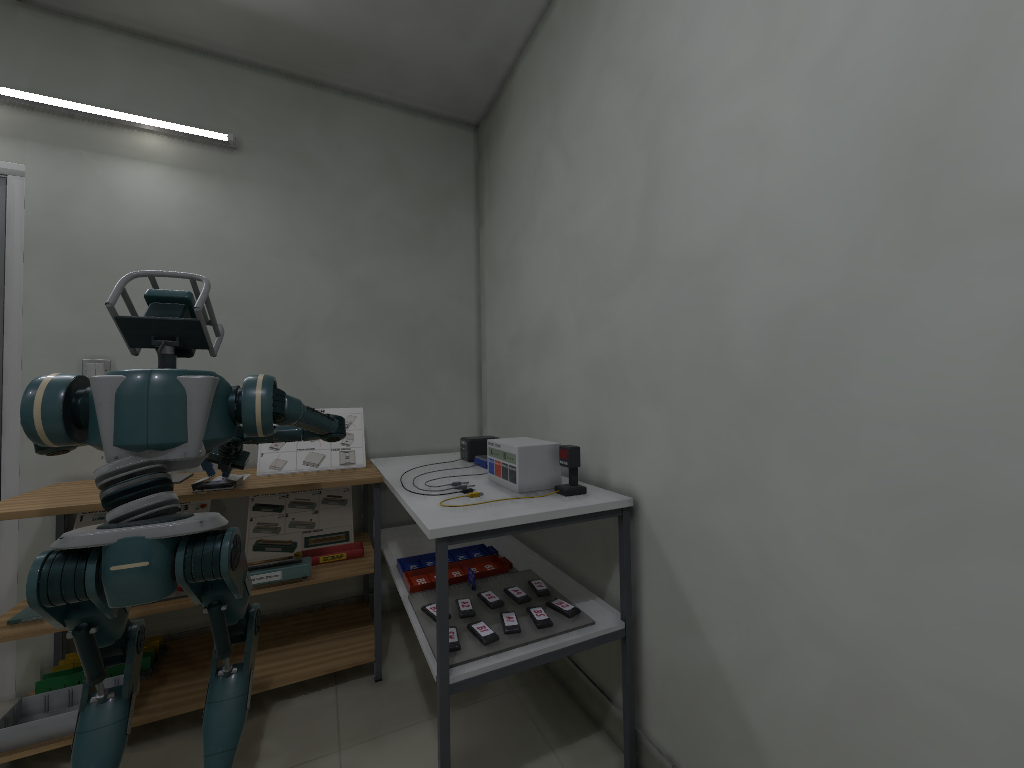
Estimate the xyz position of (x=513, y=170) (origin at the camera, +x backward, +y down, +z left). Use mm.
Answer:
(-1997, -1036, -7)

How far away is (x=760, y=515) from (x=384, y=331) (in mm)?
1853

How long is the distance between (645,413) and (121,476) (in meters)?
1.316

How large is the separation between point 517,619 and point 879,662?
806 millimetres

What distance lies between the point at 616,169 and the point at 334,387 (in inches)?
62.83

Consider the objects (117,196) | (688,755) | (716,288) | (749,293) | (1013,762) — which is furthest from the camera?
(117,196)

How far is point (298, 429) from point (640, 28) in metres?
1.651

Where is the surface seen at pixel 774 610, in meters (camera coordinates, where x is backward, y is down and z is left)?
(-0.855, 0.471, -0.546)

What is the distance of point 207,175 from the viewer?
186.7cm

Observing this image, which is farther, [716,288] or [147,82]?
[147,82]

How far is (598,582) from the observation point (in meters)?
1.396

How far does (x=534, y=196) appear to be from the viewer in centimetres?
180.3

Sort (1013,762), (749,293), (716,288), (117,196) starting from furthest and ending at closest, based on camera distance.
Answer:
1. (117,196)
2. (716,288)
3. (749,293)
4. (1013,762)

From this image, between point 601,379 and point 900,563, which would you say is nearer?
point 900,563

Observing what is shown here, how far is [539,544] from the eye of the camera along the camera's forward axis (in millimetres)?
1771

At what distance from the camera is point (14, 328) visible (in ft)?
5.209

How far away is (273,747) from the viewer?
1313 millimetres

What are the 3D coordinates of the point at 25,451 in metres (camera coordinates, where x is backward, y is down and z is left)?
(-1.589, 0.261, 1.879)

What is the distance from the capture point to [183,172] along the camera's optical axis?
1.830m

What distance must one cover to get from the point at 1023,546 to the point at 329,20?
8.399 ft

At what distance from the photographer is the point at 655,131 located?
115.4 centimetres

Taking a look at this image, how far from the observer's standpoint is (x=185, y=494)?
136.6 cm

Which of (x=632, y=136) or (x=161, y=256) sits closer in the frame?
(x=632, y=136)
